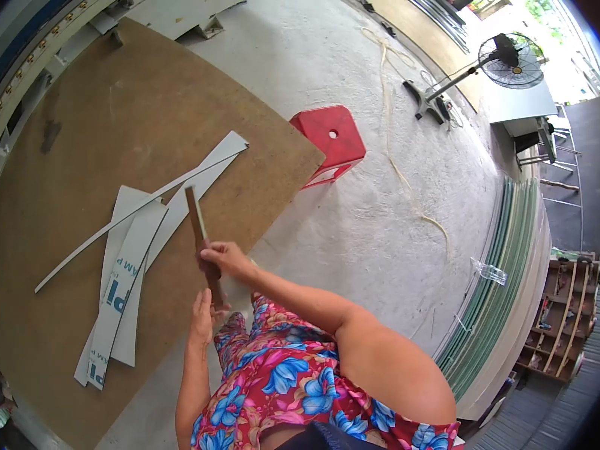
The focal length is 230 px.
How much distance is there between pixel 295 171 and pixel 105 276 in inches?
26.08

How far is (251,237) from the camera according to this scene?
0.660m

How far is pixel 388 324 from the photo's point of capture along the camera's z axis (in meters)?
1.353

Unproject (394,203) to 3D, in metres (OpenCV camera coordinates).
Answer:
(0.605, -0.139, 1.401)

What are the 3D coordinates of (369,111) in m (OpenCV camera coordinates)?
(0.464, -0.735, 1.339)

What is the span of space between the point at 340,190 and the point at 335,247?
319mm

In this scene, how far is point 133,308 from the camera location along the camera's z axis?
1.690 feet

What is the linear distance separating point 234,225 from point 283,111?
35.27 inches

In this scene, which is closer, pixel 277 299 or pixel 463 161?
pixel 277 299

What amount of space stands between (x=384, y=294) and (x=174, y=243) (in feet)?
4.042

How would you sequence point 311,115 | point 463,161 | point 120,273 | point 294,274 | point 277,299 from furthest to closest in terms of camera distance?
1. point 463,161
2. point 294,274
3. point 311,115
4. point 120,273
5. point 277,299

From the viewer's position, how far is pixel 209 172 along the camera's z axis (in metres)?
0.581

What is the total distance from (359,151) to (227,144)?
1.743 feet

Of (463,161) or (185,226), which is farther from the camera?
(463,161)

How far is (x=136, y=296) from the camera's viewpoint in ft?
1.704

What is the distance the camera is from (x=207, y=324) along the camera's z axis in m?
0.386

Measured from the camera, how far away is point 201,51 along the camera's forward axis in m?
1.010

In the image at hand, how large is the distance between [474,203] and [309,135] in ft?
5.447

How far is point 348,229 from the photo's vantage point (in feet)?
4.347

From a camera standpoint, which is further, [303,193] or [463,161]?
[463,161]

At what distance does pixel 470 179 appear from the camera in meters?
1.571

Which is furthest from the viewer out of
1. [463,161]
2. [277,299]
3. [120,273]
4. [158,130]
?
[463,161]

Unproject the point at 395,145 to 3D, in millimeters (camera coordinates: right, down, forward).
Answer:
(644, -527, 1400)
